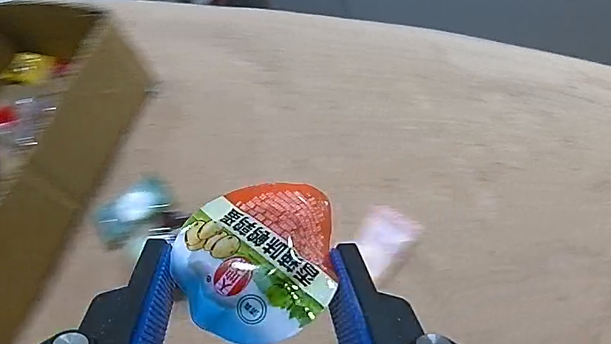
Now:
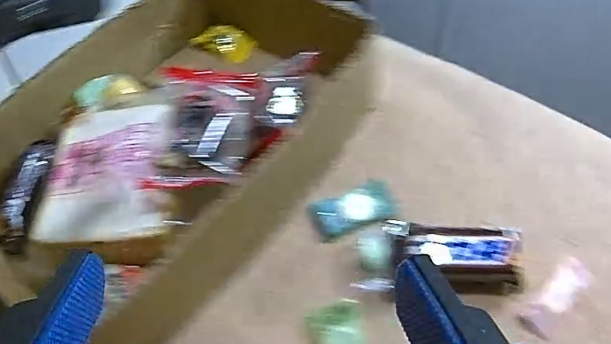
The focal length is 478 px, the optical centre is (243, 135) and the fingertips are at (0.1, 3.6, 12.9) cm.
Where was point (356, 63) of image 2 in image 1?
[83, 64]
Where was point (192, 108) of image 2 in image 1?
out of view
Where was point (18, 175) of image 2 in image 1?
out of view
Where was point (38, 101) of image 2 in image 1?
out of view
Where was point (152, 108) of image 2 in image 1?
out of view
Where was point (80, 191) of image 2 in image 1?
out of view
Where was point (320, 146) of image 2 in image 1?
[84, 153]
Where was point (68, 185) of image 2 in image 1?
out of view
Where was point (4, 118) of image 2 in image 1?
out of view
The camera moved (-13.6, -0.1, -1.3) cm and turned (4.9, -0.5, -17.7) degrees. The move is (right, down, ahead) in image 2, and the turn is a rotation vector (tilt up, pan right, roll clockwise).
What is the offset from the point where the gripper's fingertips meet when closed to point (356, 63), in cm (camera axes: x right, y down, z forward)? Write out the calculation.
Match in image 1: (83, 64)
Lens distortion: small
With the camera's turn undone = (83, 64) rotated by (-4.9, 0.5, 17.7) degrees = (112, 61)
Parallax in x = 112 - 356 = -244 px
Pixels from centre = 112 - 243 = -131 px
Depth = (focal length · move right - pixels from centre · move ahead) / parallax = (478 · (-13.6) - (-131) · (-1.3)) / (-244) = (-6500.8 - 170.3) / (-244) = -6671.1 / (-244) = 27.3 cm
Right of the camera ≈ 6.6 cm
Down from the camera ≈ -4.2 cm
Offset = (right, down, depth) - fingertips = (6.6, -4.2, 27.3) - (0.1, 3.6, 12.9) = (6.5, -7.8, 14.4) cm
Between the fingers? no
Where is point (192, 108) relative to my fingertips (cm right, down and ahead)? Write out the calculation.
Match in image 1: out of view, so can't triangulate
Estimated depth ≈ 25.3 cm
Right of the camera = (x - centre x) · depth / focal length = (192 - 243) · 25.3 / 478 = -2.7 cm
Down from the camera = (y - centre y) · depth / focal length = (108 - 135) · 25.3 / 478 = -1.4 cm
Offset = (right, down, depth) - fingertips = (-2.7, -1.4, 25.3) - (0.1, 3.6, 12.9) = (-2.8, -5.0, 12.4) cm
Between the fingers? no
